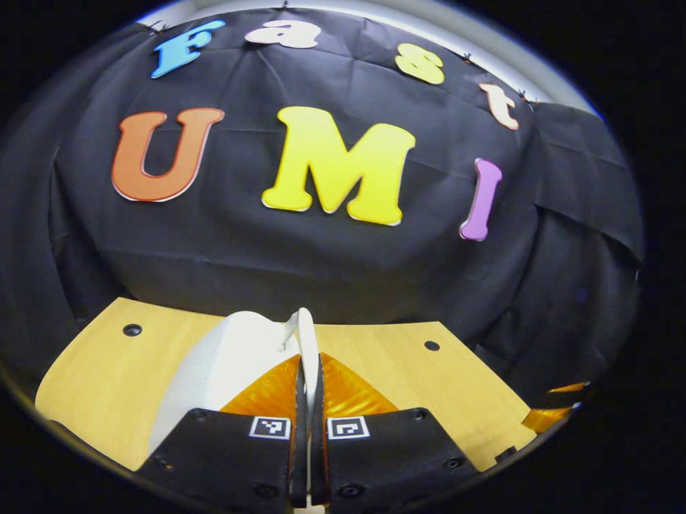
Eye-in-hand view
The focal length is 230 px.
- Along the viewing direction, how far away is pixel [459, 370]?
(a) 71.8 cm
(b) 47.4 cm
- (b) 47.4 cm
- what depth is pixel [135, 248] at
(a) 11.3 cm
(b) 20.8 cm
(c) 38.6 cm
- (c) 38.6 cm
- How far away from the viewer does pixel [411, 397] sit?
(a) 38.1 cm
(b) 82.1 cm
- (a) 38.1 cm
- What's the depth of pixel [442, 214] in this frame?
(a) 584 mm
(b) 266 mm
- (a) 584 mm
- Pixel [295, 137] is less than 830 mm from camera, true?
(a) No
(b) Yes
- (b) Yes
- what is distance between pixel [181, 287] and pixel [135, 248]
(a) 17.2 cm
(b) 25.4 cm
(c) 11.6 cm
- (a) 17.2 cm
